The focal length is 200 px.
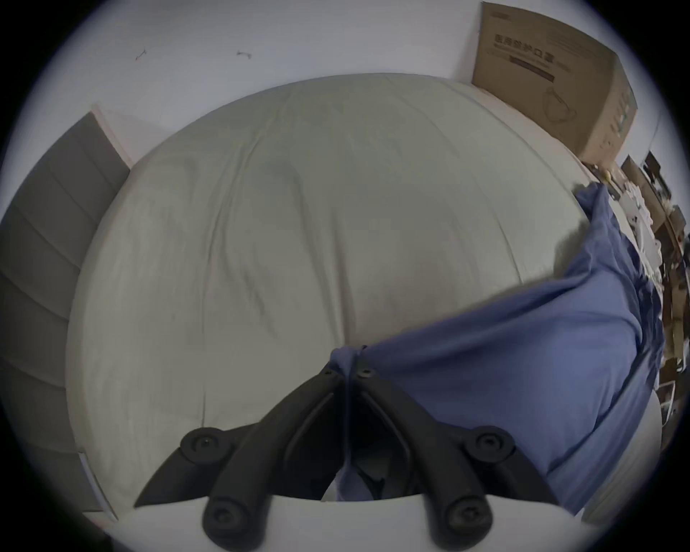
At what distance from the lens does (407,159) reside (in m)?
0.187

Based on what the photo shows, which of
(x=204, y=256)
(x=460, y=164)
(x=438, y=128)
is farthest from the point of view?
(x=438, y=128)

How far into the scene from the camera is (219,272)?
5.63 inches

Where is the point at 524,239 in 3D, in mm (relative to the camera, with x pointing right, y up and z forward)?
(161, 33, 136)

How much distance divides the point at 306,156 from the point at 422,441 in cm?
25.1

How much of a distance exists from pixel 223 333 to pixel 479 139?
15.09 inches

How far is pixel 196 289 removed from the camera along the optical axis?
138 mm

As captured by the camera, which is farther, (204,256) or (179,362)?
(204,256)

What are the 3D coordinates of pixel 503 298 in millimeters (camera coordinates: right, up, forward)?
(112, -15, 116)

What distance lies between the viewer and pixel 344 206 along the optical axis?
0.160 meters

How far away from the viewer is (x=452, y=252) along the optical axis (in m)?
0.135

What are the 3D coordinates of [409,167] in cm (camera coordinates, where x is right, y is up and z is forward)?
(6.5, 11.0, 18.0)

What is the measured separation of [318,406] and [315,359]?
0.045 metres

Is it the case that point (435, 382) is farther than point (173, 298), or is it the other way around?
point (173, 298)

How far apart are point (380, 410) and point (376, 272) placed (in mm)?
87

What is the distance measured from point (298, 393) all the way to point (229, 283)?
0.103 m

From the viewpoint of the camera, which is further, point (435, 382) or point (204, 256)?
point (204, 256)

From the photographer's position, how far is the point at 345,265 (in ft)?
0.448

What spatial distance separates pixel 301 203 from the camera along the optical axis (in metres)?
0.166

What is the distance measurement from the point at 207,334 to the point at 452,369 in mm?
165

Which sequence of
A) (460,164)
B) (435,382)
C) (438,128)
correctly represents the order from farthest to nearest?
(438,128) → (460,164) → (435,382)

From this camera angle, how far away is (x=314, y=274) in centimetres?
13.5

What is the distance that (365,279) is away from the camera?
13.1 centimetres
